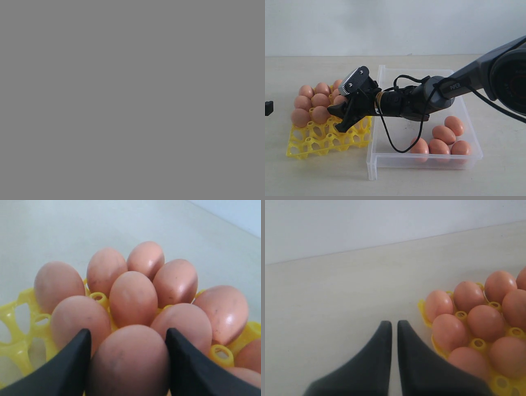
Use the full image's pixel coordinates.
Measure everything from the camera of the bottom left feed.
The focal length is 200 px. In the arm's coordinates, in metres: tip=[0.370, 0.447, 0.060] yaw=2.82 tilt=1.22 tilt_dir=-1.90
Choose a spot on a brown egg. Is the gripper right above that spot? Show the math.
Brown egg: at (128, 363)
Going straight down, the gripper lands at: (128, 343)
Offset right in the image ≈ 0.000 m
Offset up in the image ≈ -0.024 m
Image right, in the arm's axes = (cos(yaw), sin(yaw)) = (cos(2.82), sin(2.82)) = (-0.949, 0.316)
Image up, in the arm's axes = (-sin(yaw), cos(yaw)) = (-0.316, -0.949)
Move = offset right × image right + offset up × image up = 0.000 × (-0.949, 0.316) + (-0.024) × (-0.316, -0.949) = (0.008, 0.023) m
New position = tip + move = (0.370, 0.447) + (0.008, 0.023) = (0.378, 0.470) m
Length of the move = √(0.008² + 0.023²) = 0.024 m
Lined up (within 0.02 m)? 0.024 ≥ 0.02, so no
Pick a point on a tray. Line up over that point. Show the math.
Tray: at (24, 302)
Going straight down, the gripper lands at: (128, 343)
Offset right in the image ≈ -0.095 m
Offset up in the image ≈ 0.065 m
Image right, in the arm's axes = (cos(yaw), sin(yaw)) = (cos(2.82), sin(2.82)) = (-0.949, 0.316)
Image up, in the arm's axes = (-sin(yaw), cos(yaw)) = (-0.316, -0.949)
Move = offset right × image right + offset up × image up = -0.095 × (-0.949, 0.316) + 0.065 × (-0.316, -0.949) = (0.070, -0.092) m
New position = tip + move = (0.370, 0.447) + (0.070, -0.092) = (0.440, 0.355) m
Length of the move = √(0.070² + (-0.092)²) = 0.116 m
Lined up to begin with (within 0.02 m)? 0.116 ≥ 0.02, so no
